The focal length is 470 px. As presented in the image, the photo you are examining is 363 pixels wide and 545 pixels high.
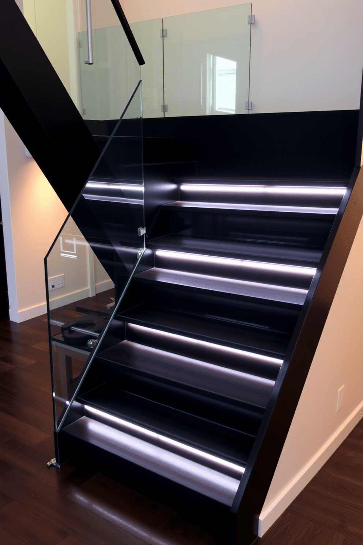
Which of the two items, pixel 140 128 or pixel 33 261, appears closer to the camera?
pixel 140 128

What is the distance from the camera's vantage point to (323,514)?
213 centimetres

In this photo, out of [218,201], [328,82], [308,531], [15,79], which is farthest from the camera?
[328,82]

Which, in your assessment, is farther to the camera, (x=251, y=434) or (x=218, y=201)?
(x=218, y=201)

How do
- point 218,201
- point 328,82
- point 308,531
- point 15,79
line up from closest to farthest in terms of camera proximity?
point 308,531 < point 15,79 < point 218,201 < point 328,82

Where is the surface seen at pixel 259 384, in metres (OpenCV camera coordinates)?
(0.37, 0.53, 2.23)

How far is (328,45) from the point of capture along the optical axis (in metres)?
4.07

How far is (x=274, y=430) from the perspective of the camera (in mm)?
1889

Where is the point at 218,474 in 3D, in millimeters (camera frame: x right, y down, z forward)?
(160, 880, 2037)

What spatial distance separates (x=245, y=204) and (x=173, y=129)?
1197mm

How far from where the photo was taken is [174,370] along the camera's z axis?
2.39m

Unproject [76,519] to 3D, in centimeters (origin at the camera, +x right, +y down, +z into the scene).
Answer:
(-47, 109, 207)

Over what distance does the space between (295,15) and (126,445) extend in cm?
393

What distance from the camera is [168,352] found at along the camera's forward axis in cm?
257

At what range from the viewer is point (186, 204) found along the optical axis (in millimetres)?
3168

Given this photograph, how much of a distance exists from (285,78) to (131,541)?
3951mm

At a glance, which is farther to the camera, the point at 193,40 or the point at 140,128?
the point at 193,40

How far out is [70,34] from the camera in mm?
3846

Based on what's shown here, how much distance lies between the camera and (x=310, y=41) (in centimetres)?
416

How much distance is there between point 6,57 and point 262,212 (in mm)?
1662

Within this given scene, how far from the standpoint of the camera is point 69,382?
7.96 ft

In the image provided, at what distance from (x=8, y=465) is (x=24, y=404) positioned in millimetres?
626

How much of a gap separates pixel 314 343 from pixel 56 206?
132 inches
